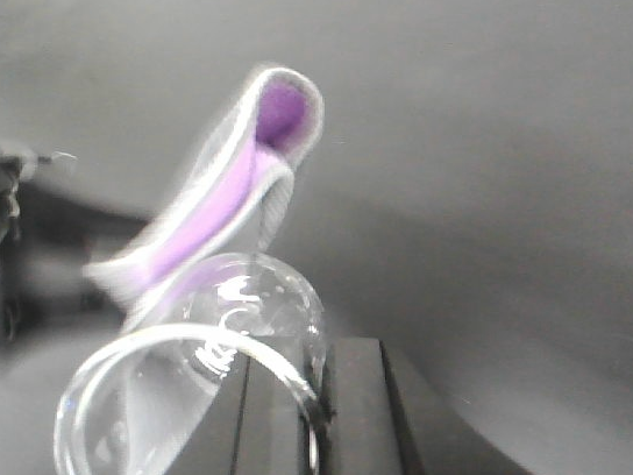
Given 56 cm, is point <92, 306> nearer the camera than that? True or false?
true
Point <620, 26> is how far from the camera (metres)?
Around 0.374 m.
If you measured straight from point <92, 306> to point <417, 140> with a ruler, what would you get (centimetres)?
It comes to 25.1 cm.
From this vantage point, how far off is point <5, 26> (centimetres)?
About 70.2 cm from the camera.
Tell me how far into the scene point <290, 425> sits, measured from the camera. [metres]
Point <290, 425> sits about 0.088 m away.
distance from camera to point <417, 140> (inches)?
About 15.7 in.
